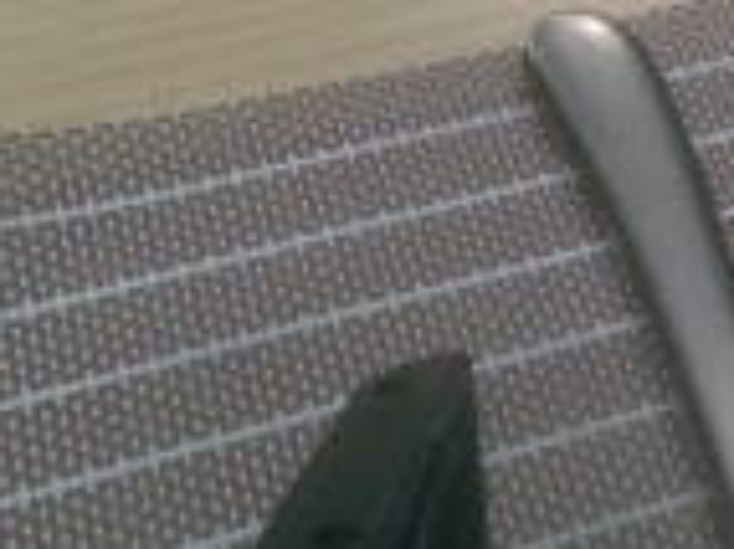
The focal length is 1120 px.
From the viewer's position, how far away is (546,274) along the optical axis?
151mm

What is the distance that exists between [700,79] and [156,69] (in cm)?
9.0

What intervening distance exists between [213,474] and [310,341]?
0.02 m

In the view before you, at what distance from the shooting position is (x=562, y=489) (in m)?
0.14

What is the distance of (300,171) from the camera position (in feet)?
0.53

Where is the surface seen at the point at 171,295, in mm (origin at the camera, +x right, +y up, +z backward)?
(-25, -3, -156)

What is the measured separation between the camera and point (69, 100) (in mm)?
198

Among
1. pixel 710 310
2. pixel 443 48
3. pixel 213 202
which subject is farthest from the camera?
pixel 443 48

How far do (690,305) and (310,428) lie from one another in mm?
51

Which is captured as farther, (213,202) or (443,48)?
(443,48)

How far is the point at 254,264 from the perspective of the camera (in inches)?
6.16

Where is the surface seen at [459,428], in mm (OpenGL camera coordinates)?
(8, -13, -95)

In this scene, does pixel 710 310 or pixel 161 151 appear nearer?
pixel 710 310

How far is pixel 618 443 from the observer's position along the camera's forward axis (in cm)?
13.7

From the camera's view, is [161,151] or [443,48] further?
[443,48]

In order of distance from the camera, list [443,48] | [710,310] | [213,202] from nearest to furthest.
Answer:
[710,310] → [213,202] → [443,48]

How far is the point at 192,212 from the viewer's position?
0.530 ft

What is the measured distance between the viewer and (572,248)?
15.2 cm

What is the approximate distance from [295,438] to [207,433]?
0.035ft

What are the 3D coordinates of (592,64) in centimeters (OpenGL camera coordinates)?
(3.3, 3.1, -16.3)

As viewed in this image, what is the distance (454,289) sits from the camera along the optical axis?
15.1 cm

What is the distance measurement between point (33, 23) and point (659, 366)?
0.12 metres

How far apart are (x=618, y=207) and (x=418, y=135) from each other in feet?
0.10
